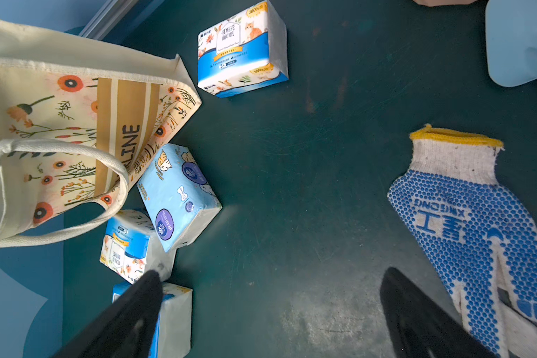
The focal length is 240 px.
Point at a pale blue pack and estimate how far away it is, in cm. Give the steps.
Position in the image: (182, 204)
Edges: (147, 211), (205, 178)
Apparent span = √((205 - 147)² + (211 - 178)²) = 67 px
Actual span ≈ 10.9 cm
Depth = focal length × actual span / apparent span = 240 × 10.9 / 67 = 39.0 cm
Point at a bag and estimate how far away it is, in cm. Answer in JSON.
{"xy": [84, 104], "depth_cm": 33.5}
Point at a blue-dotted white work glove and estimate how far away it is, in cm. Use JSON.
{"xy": [470, 223], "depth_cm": 22.9}
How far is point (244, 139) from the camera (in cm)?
39.3
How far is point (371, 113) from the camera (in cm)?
29.8
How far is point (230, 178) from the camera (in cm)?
39.9
